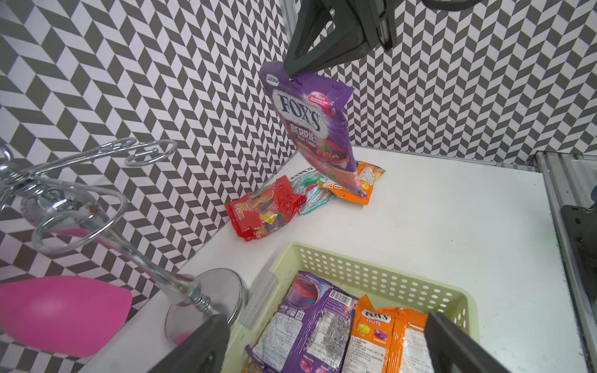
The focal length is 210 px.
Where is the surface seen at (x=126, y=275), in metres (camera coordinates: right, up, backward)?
(-0.368, -0.136, -0.401)

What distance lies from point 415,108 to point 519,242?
0.414 metres

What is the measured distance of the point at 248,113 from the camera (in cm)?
57.5

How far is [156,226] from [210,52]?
1.219 ft

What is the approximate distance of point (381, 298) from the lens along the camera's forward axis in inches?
14.16

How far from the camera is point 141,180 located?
396mm

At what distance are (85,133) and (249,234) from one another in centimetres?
31.2

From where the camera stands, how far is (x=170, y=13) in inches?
15.15

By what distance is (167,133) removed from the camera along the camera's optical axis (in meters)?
0.417

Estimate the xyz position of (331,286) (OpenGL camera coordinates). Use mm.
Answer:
(24, -136, -353)

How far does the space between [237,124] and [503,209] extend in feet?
2.137

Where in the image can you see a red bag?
(264, 210)

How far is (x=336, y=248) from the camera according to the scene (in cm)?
45.2

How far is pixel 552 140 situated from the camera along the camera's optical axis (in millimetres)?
518

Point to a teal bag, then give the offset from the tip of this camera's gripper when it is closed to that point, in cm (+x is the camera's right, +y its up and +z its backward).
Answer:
(312, 190), offset (-1.1, 7.3, -47.0)

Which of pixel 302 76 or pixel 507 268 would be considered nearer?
pixel 302 76

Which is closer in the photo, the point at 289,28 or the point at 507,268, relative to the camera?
the point at 507,268

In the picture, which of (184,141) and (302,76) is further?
(184,141)

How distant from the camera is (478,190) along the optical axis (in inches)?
19.67
